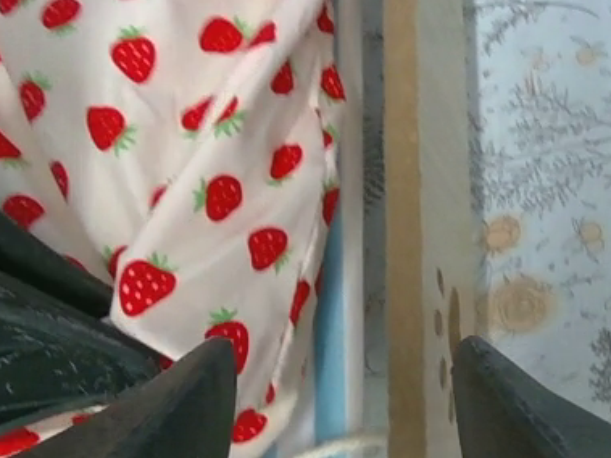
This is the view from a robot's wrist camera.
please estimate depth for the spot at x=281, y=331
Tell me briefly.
Looks like 0.237 m.
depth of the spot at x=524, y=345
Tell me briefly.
Maybe 0.346 m.
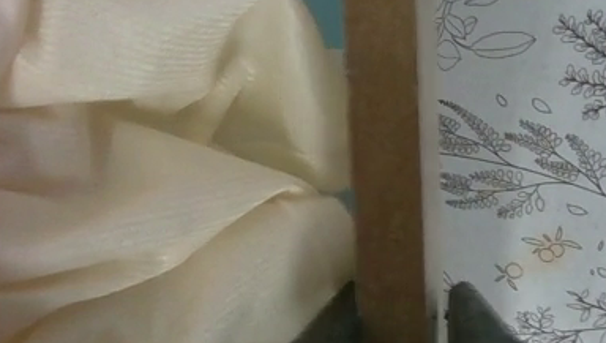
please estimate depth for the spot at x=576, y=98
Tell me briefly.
Looks like 0.212 m.
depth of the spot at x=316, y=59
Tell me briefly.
Maybe 0.129 m.
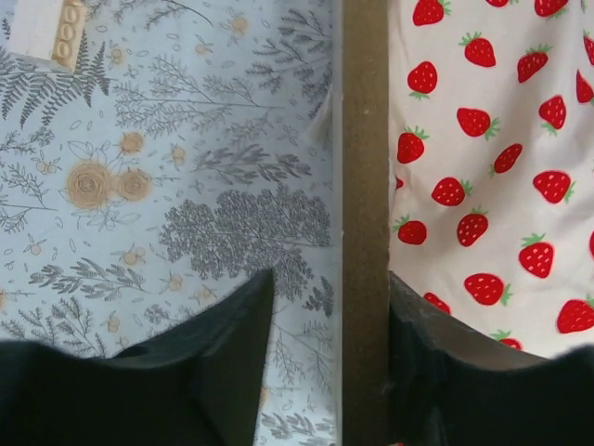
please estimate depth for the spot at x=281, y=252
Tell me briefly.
Looks like 0.365 m.
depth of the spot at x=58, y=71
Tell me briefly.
Maybe 0.384 m.
